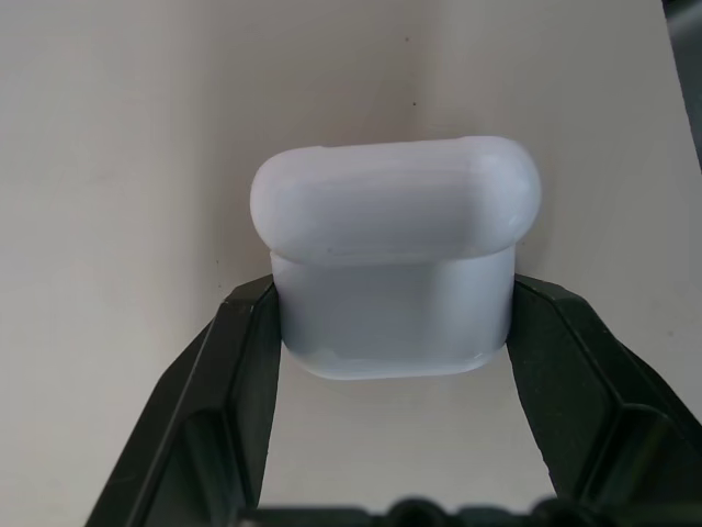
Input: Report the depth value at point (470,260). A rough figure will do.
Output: Looks like 8 cm.
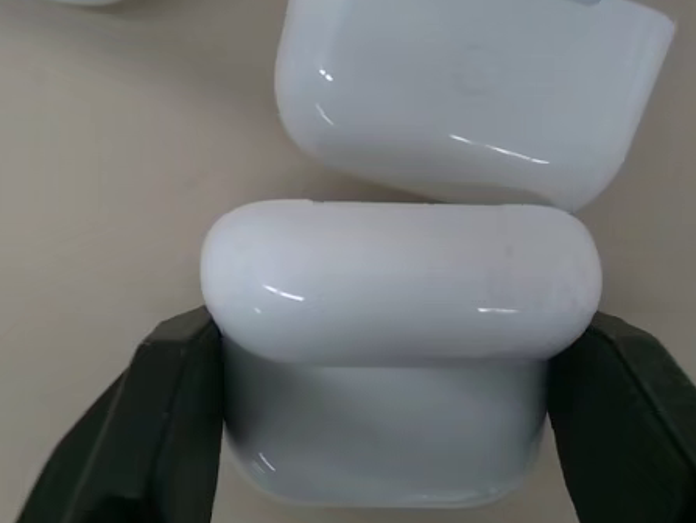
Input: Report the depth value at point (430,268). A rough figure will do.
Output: Looks like 7 cm.
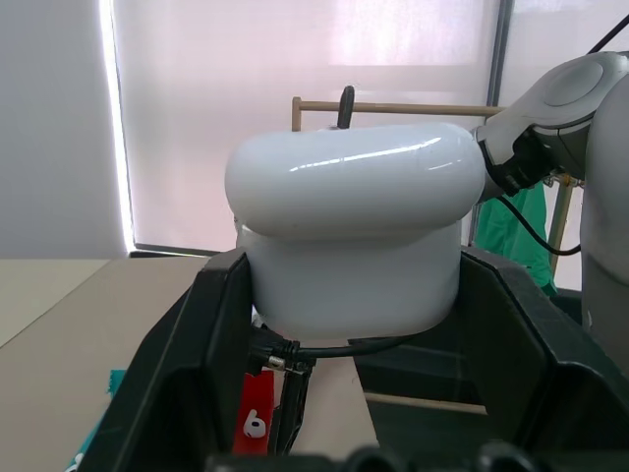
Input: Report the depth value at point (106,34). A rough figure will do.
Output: Looks like 103 cm.
